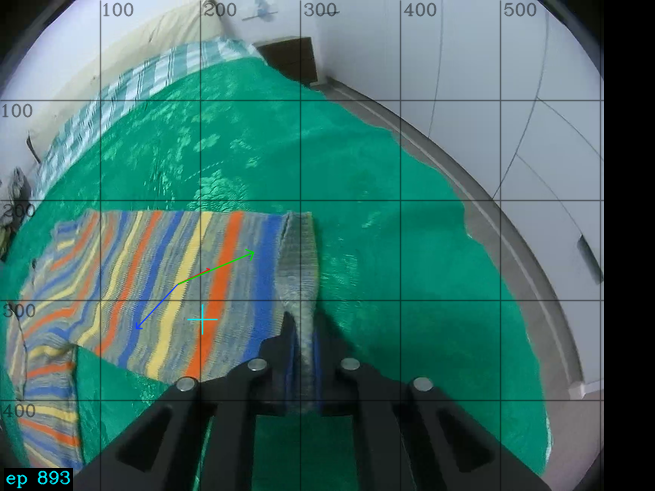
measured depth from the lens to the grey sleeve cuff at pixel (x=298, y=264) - 131 millimetres.
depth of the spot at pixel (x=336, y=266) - 130 millimetres.
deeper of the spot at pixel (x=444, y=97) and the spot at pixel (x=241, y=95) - The spot at pixel (x=444, y=97).
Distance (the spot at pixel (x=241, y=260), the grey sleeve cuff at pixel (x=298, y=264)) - 36 millimetres.
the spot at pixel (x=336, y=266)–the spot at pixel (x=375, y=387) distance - 76 millimetres.
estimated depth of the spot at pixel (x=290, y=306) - 117 millimetres.
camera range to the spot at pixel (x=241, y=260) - 138 millimetres.
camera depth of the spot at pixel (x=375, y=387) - 62 millimetres.
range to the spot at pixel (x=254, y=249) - 140 millimetres.
